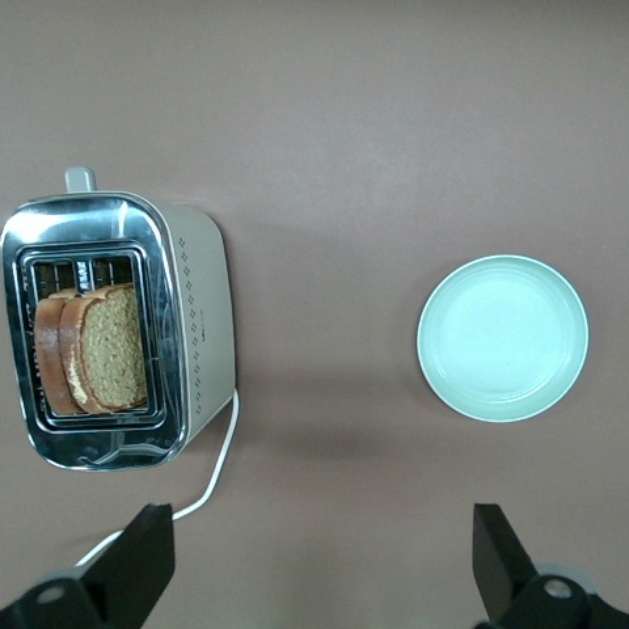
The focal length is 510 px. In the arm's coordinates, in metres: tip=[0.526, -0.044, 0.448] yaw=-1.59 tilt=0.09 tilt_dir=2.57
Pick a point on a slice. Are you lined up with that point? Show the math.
Slice: pixel (100, 341)
Spot straight below the gripper: (365, 310)
Offset right in the image ≈ -0.213 m
Offset up in the image ≈ 0.007 m (measured parallel to the ground, though from here the point appears below the landing spot)
Image right, in the arm's axes = (cos(yaw), sin(yaw)) = (cos(-1.59), sin(-1.59)) = (-0.019, -1.000)
Image up, in the arm's axes = (-sin(yaw), cos(yaw)) = (1.000, -0.019)
Move = offset right × image right + offset up × image up = -0.213 × (-0.019, -1.000) + 0.007 × (1.000, -0.019) = (0.011, 0.213) m
New position = tip + move = (0.526, -0.044) + (0.011, 0.213) = (0.537, 0.169) m
Length of the move = √(0.011² + 0.213²) = 0.213 m
Lined up (within 0.02 m)? 0.213 ≥ 0.02, so no
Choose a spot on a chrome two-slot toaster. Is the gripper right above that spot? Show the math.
Chrome two-slot toaster: pixel (83, 241)
Spot straight below the gripper: (365, 310)
Offset right in the image ≈ -0.234 m
Offset up in the image ≈ 0.089 m
Image right, in the arm's axes = (cos(yaw), sin(yaw)) = (cos(-1.59), sin(-1.59)) = (-0.019, -1.000)
Image up, in the arm's axes = (-sin(yaw), cos(yaw)) = (1.000, -0.019)
Move = offset right × image right + offset up × image up = -0.234 × (-0.019, -1.000) + 0.089 × (1.000, -0.019) = (0.093, 0.232) m
New position = tip + move = (0.526, -0.044) + (0.093, 0.232) = (0.619, 0.188) m
Length of the move = √(0.093² + 0.232²) = 0.250 m
Lined up (within 0.02 m)? 0.250 ≥ 0.02, so no
